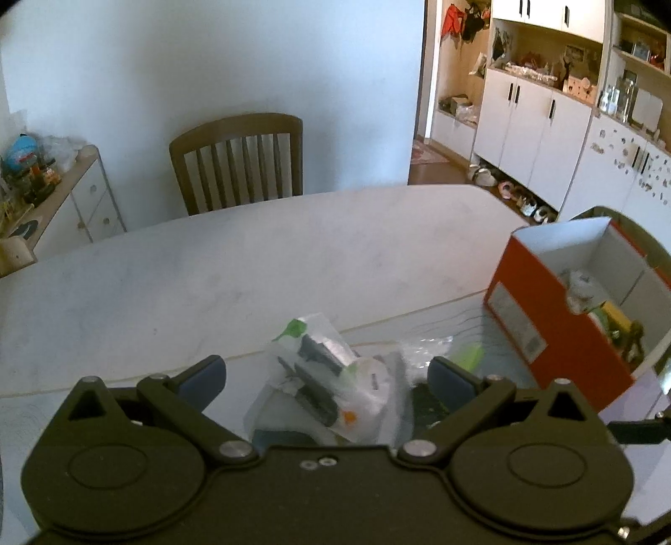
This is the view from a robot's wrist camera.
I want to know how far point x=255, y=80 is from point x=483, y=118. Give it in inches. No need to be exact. 70 inches
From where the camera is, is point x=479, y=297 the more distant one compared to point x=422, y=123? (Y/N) N
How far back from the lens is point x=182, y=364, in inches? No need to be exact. 11 inches
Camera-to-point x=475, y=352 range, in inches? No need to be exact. 10 inches
